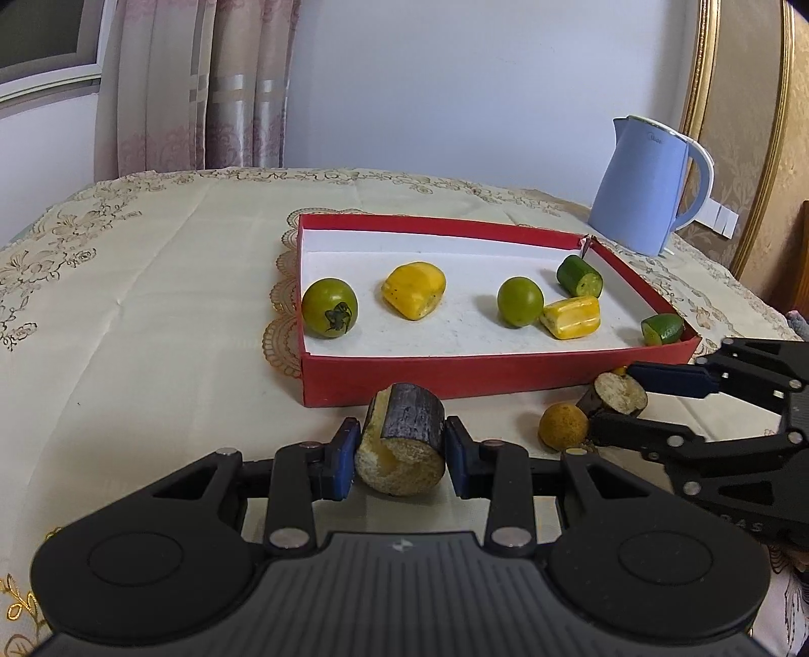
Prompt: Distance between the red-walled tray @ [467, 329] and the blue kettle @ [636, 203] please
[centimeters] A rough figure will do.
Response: 48 centimetres

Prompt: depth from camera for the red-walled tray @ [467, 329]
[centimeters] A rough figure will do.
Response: 26 centimetres

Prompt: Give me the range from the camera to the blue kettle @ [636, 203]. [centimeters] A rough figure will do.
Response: 52 centimetres

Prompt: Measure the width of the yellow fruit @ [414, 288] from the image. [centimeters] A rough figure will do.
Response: 4 centimetres

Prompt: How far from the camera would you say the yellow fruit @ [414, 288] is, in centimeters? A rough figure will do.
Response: 25 centimetres

